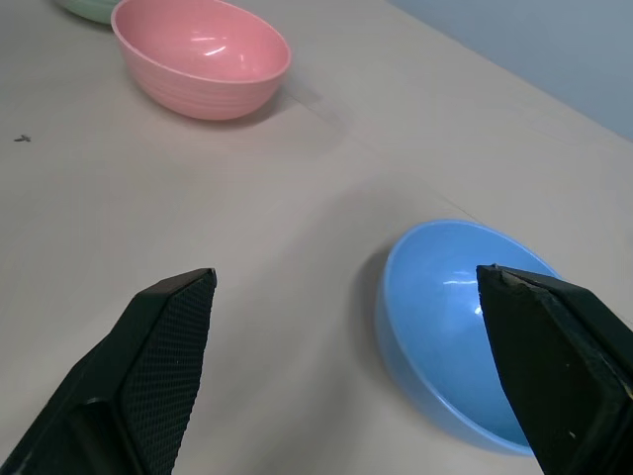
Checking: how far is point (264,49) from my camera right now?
348mm
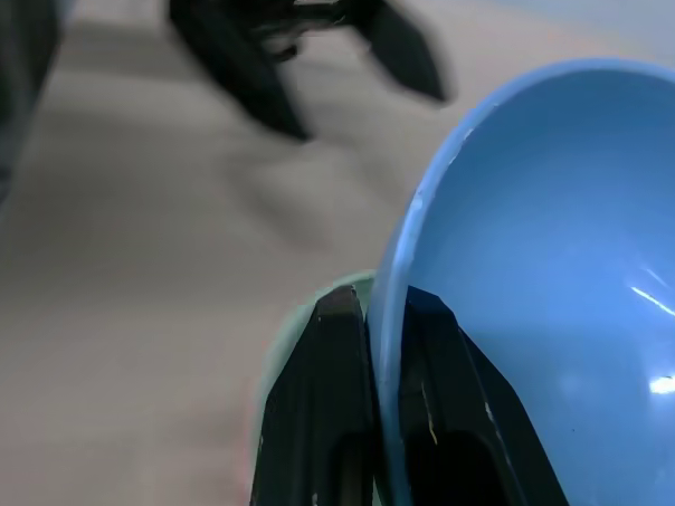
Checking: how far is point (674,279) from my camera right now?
134mm
